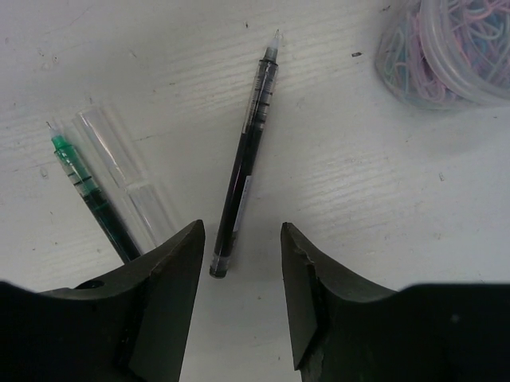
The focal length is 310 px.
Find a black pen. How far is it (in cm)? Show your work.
Location: (268, 68)
Edges: (217, 277), (277, 31)
Apparent span = √((277 - 217)² + (277 - 31)²) = 253 px
Actual span ≈ 12.4 cm
Depth = focal length × actual span / apparent span = 310 × 12.4 / 253 = 15.2 cm
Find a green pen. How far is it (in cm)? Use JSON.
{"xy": [101, 208], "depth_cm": 15.8}
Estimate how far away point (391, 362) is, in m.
0.04
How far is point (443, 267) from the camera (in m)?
0.17
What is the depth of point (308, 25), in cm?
13.9
